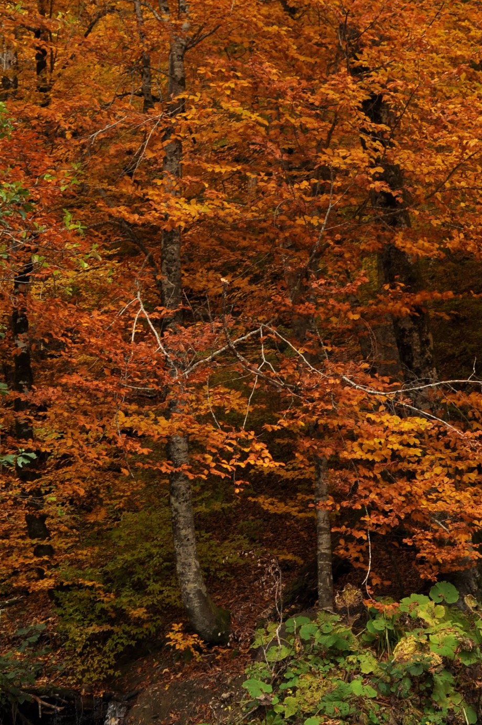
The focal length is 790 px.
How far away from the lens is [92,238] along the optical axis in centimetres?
1128

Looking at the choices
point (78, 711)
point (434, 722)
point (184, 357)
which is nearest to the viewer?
point (434, 722)

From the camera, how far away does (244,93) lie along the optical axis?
9.58m

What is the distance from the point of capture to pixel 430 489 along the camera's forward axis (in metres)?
8.20

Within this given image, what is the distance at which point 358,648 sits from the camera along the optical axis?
7.66 meters

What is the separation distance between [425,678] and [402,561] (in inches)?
131

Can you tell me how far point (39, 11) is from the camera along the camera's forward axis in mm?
11907

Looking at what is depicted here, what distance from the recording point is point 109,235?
13963 mm

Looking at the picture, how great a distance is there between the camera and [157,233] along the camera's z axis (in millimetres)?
13844

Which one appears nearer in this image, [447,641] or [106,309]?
[447,641]

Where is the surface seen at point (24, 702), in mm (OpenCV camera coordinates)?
(-2756, 4306, 10214)

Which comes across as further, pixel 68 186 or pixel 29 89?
pixel 29 89

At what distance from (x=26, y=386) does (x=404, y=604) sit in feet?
20.2

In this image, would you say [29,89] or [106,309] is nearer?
[106,309]

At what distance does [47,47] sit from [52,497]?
5.83 m

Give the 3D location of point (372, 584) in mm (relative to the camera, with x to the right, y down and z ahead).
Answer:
(1582, 2667, 9665)

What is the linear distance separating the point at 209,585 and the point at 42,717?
9.08 feet

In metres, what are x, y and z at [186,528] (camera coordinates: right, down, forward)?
(-0.69, 2.09, 10.06)

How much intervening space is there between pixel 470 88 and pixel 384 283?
2.56m

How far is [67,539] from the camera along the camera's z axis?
11521 mm

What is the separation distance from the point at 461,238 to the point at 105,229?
19.0 ft

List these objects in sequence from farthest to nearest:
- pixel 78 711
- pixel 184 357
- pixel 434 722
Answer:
pixel 78 711
pixel 184 357
pixel 434 722

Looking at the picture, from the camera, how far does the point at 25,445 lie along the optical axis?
9.09 m
